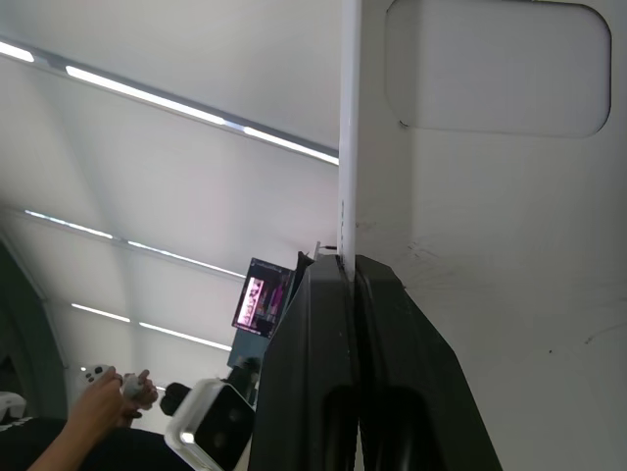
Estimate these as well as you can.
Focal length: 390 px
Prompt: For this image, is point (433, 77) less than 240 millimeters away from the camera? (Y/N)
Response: Y

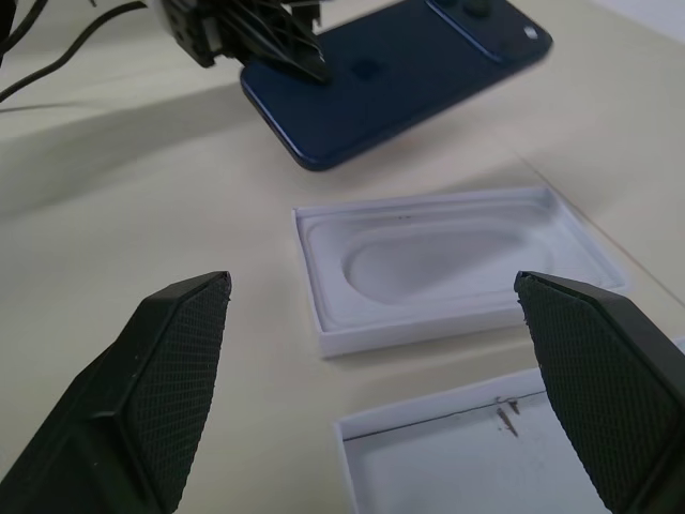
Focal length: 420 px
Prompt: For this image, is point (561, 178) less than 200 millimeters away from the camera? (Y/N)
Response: N

